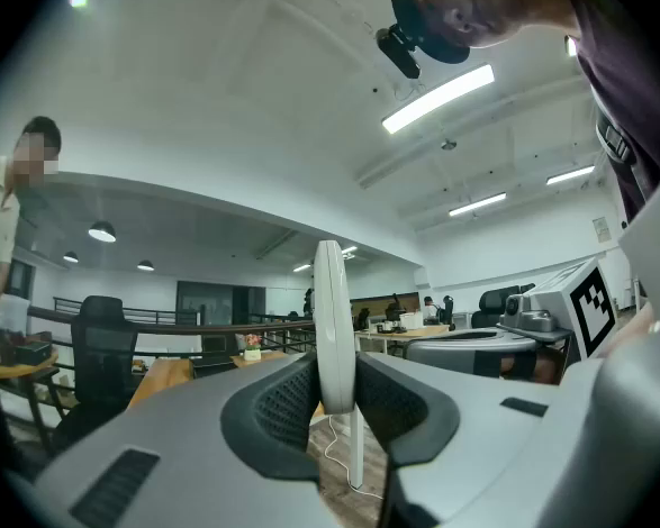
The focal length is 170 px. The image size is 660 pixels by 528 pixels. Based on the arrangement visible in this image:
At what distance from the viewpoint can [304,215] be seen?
2336 mm

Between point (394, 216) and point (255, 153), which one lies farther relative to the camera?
point (394, 216)

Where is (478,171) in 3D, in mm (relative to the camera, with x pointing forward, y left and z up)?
(2949, -3490, 2265)

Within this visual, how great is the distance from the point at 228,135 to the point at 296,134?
1.177m

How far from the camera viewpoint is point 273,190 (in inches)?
82.34

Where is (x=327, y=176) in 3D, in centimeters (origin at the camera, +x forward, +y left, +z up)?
(286.0, 5.0, 155.9)

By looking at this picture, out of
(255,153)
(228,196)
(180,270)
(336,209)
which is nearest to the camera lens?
(228,196)

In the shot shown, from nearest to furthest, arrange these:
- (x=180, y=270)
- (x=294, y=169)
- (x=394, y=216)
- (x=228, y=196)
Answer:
(x=228, y=196) → (x=294, y=169) → (x=394, y=216) → (x=180, y=270)

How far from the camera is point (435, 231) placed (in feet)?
16.594

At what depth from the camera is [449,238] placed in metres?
4.753

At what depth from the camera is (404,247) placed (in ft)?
14.116

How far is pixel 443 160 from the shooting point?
114.45 inches

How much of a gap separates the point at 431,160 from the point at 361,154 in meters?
1.524

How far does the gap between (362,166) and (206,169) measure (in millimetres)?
2895

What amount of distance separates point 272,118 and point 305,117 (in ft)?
1.727

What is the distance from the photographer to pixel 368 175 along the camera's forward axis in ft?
10.661

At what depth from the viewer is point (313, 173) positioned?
264.4cm

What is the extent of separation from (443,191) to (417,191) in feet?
2.536

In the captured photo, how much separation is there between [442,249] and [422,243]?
0.731m

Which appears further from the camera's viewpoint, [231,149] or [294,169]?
[294,169]

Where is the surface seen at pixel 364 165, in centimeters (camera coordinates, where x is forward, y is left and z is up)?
(327.9, -71.7, 209.0)

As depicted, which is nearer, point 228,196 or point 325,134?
point 228,196

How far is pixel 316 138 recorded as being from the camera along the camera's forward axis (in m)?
2.632
